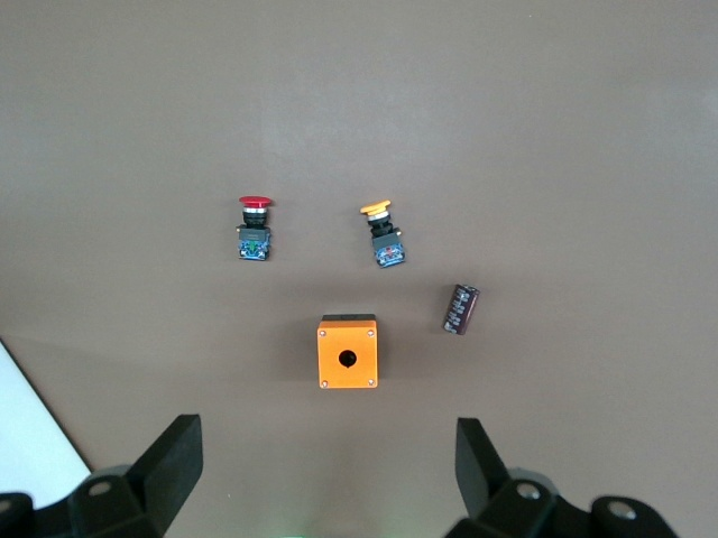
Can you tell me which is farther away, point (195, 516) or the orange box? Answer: point (195, 516)
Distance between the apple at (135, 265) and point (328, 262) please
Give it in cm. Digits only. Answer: Not in the image.
